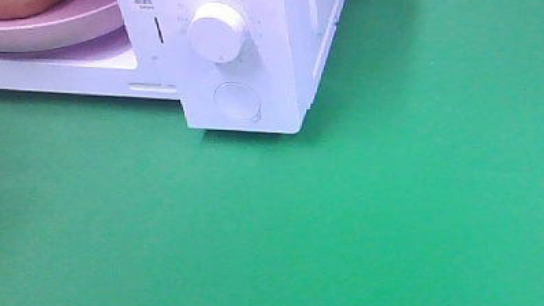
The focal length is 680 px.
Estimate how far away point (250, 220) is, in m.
0.487
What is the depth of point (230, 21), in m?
0.449
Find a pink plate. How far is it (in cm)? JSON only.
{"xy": [88, 15], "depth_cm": 52.1}
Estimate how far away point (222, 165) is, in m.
0.526
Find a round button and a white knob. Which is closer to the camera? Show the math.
Round button: at (237, 100), depth ≈ 50.9 cm
White knob: at (216, 32), depth ≈ 45.1 cm
Compare the depths: 45.1 < 50.9
Answer: white knob
